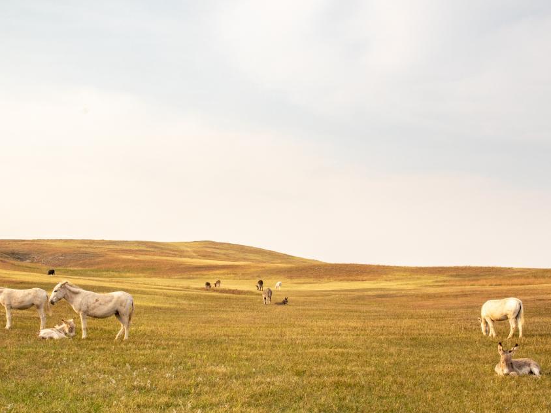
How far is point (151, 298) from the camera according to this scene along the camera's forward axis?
158 ft

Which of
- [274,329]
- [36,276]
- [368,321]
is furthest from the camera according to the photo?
[36,276]

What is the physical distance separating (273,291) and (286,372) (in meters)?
60.9

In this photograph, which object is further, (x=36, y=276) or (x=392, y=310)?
(x=36, y=276)

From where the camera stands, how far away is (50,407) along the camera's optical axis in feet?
37.9

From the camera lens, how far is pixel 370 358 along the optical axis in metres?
19.0

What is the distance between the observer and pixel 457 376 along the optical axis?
1590 centimetres

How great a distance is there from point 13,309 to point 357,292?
54.0 meters

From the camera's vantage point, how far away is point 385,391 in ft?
46.0

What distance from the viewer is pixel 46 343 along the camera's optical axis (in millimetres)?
20285

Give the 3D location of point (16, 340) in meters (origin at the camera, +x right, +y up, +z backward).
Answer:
(-10.45, -5.52, -20.69)

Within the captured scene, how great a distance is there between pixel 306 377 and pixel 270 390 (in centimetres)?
225

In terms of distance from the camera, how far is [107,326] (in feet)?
90.5

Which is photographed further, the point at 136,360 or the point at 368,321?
the point at 368,321

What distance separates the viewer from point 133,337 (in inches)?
924

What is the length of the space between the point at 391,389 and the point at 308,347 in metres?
7.52

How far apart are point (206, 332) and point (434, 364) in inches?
500

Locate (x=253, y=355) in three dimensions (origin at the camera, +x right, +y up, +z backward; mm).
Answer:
(-812, -5795, -19380)

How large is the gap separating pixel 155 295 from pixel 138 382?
39648mm

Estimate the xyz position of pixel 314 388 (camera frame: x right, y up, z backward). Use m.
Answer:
(1.09, -5.19, -14.13)

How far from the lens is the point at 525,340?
75.7ft

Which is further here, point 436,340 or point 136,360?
point 436,340

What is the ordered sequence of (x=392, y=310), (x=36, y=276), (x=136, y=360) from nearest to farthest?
(x=136, y=360) < (x=392, y=310) < (x=36, y=276)
